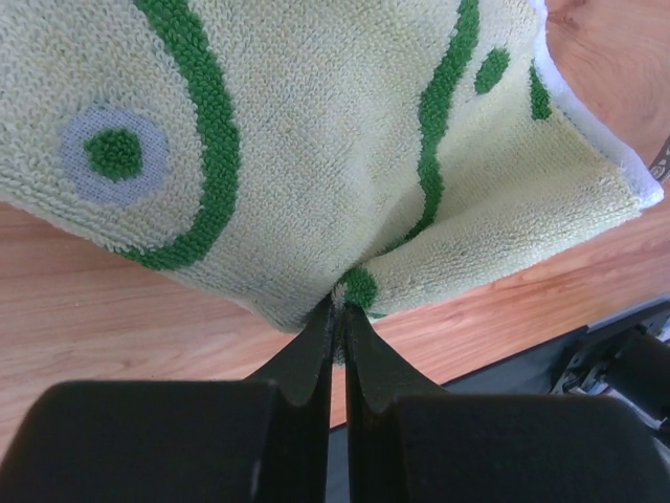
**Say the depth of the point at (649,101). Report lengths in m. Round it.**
Approx. 0.21m.

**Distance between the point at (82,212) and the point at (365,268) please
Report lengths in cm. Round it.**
Approx. 8cm.

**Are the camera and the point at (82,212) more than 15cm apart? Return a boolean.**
False

